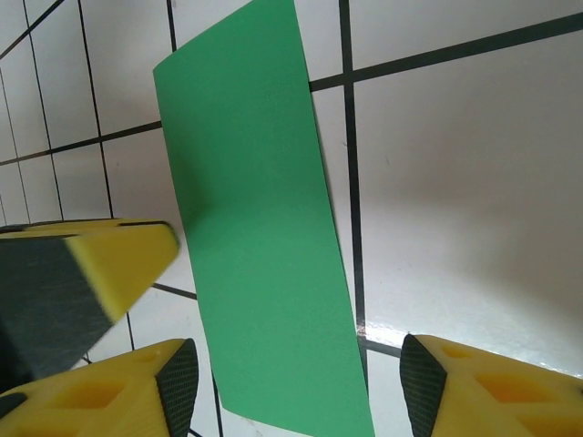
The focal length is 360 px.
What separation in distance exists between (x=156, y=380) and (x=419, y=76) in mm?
110

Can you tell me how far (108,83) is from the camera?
23.1 centimetres

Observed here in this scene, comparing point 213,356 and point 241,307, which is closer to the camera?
point 241,307

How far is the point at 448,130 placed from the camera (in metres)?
0.109

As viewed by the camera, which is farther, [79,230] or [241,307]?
[241,307]

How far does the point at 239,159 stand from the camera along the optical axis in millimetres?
168

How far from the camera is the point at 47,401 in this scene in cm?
6.3

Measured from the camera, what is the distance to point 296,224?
0.152 meters

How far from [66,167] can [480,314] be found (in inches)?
12.53

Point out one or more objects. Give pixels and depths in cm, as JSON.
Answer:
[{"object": "paper", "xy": [264, 264], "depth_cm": 16.9}]

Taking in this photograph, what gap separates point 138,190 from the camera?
0.756 feet

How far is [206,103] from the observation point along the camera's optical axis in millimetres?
175

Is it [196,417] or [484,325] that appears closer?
[484,325]

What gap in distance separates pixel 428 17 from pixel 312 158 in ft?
0.197

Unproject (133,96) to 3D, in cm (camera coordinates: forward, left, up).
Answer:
(21.6, 9.5, 7.6)

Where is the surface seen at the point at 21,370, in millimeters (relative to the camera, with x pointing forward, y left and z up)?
(128, 97, -53)

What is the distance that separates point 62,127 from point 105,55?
96 millimetres

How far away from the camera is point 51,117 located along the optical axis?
0.301 metres
